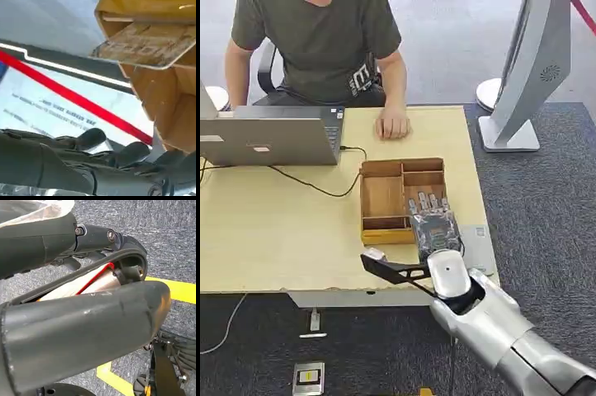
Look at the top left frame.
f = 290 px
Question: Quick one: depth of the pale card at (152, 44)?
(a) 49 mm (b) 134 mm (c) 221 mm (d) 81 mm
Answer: (b)

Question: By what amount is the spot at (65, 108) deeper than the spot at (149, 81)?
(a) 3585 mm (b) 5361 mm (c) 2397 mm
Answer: (a)

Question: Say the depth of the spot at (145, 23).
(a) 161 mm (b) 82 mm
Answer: (a)

